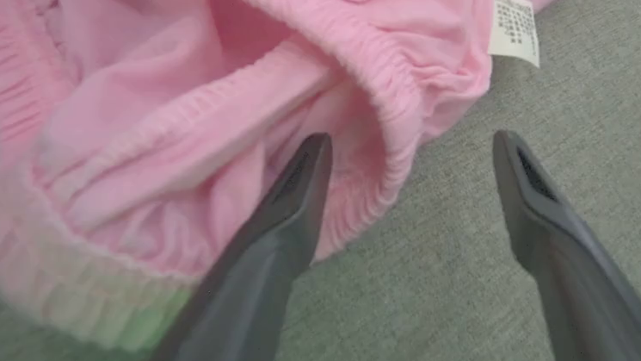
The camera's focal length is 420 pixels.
Given point (563, 144) and point (353, 323), the farther one from the lens is point (563, 144).
The estimated depth of point (68, 42) from the camera is 11.5 cm.
The image puts point (39, 110) at a depth of 11.0 cm.
Relative to the camera, point (347, 209) sits at a depth of 11.1 cm.
Point (441, 246) has a depth from the camera of 12.6 cm.
